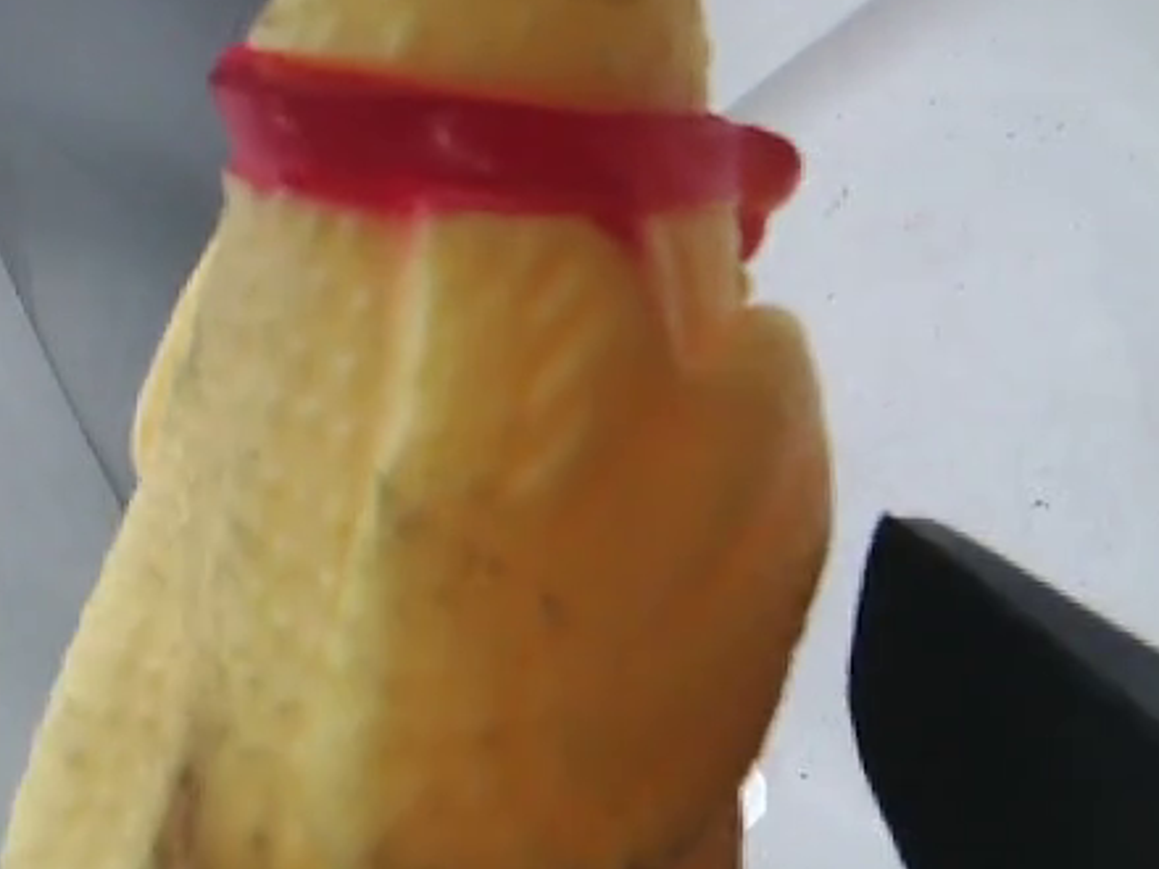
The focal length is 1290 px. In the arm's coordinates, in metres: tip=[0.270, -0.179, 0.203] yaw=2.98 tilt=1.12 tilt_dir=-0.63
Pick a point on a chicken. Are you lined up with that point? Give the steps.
Chicken: pixel (425, 675)
Going straight down, the gripper lands at: (430, 666)
Offset right in the image ≈ 0.030 m
Offset up in the image ≈ 0.007 m
Image right, in the arm's axes = (cos(yaw), sin(yaw)) = (cos(2.98), sin(2.98)) = (-0.987, 0.161)
Image up, in the arm's axes = (-sin(yaw), cos(yaw)) = (-0.161, -0.987)
Move = offset right × image right + offset up × image up = 0.030 × (-0.987, 0.161) + 0.007 × (-0.161, -0.987) = (-0.031, -0.002) m
New position = tip + move = (0.270, -0.179) + (-0.031, -0.002) = (0.239, -0.181) m
Distance to move = √((-0.031)² + (-0.002)²) = 0.031 m
Lined up (within 0.02 m)? 0.031 ≥ 0.02, so no
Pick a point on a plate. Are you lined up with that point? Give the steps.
Plate: pixel (1015, 246)
Going straight down, the gripper lands at: (430, 666)
Offset right in the image ≈ -0.106 m (measured parallel to the ground, though from here the point appears right of the landing spot)
Offset up in the image ≈ 0.063 m
Image right, in the arm's axes = (cos(yaw), sin(yaw)) = (cos(2.98), sin(2.98)) = (-0.987, 0.161)
Image up, in the arm's axes = (-sin(yaw), cos(yaw)) = (-0.161, -0.987)
Move = offset right × image right + offset up × image up = -0.106 × (-0.987, 0.161) + 0.063 × (-0.161, -0.987) = (0.094, -0.079) m
New position = tip + move = (0.270, -0.179) + (0.094, -0.079) = (0.364, -0.258) m
Distance to move = √(0.094² + (-0.079)²) = 0.123 m
Lined up (within 0.02 m)? 0.123 ≥ 0.02, so no
